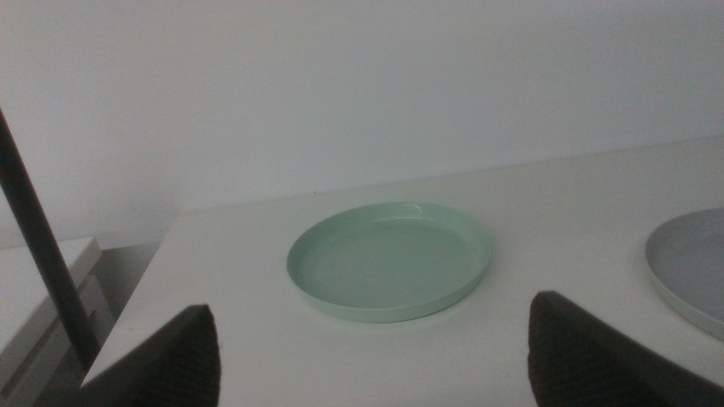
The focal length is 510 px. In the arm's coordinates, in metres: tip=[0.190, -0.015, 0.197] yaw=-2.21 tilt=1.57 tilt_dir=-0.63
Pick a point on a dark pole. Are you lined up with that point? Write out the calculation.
Dark pole: at (41, 249)
Spot straight below the gripper: below the picture
Offset right in the picture ≈ -0.258 m
Offset up in the picture ≈ 0.250 m
Picture right, in the arm's axes = (cos(yaw), sin(yaw)) = (cos(-2.21), sin(-2.21)) = (-0.597, -0.803)
Picture up, in the arm's axes = (-sin(yaw), cos(yaw)) = (0.803, -0.597)
Move = offset right · picture right + offset up · picture up = -0.258 · (-0.597, -0.803) + 0.250 · (0.803, -0.597) = (0.355, 0.058) m
Target = tip + move = (0.190, -0.015) + (0.355, 0.058) = (0.545, 0.043) m
Distance to move = √(0.355² + 0.058²) = 0.360 m
Lined up (within 0.02 m)? 0.360 ≥ 0.02, so no
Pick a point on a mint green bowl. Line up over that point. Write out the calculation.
Mint green bowl: at (389, 259)
Spot straight below the gripper: below the picture
Offset right in the picture ≈ 0.002 m
Offset up in the picture ≈ 0.316 m
Picture right, in the arm's axes = (cos(yaw), sin(yaw)) = (cos(-2.21), sin(-2.21)) = (-0.597, -0.803)
Picture up, in the arm's axes = (-sin(yaw), cos(yaw)) = (0.803, -0.597)
Move = offset right · picture right + offset up · picture up = 0.002 · (-0.597, -0.803) + 0.316 · (0.803, -0.597) = (0.253, -0.190) m
Target = tip + move = (0.190, -0.015) + (0.253, -0.190) = (0.443, -0.205) m
Distance to move = √(0.253² + (-0.190)²) = 0.316 m
Lined up to begin with (within 0.02 m)? 0.316 ≥ 0.02, so no
